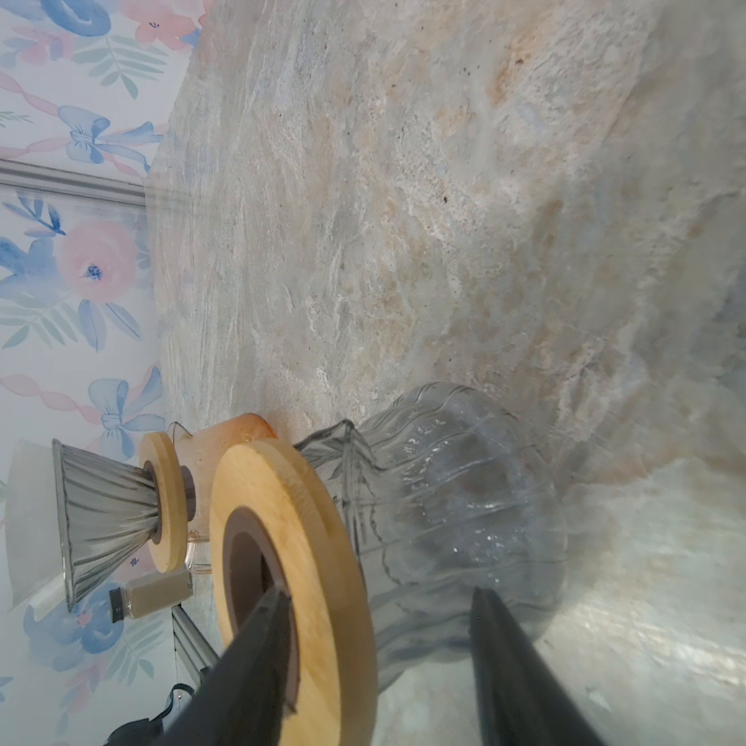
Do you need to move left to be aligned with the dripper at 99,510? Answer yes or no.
Yes.
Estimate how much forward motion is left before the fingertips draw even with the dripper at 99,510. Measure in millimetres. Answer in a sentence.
The approach depth from the fingertips to the dripper at 99,510 is about 145 millimetres.
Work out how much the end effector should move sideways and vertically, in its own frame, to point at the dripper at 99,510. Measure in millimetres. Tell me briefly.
Go 178 millimetres to the left and 108 millimetres down.
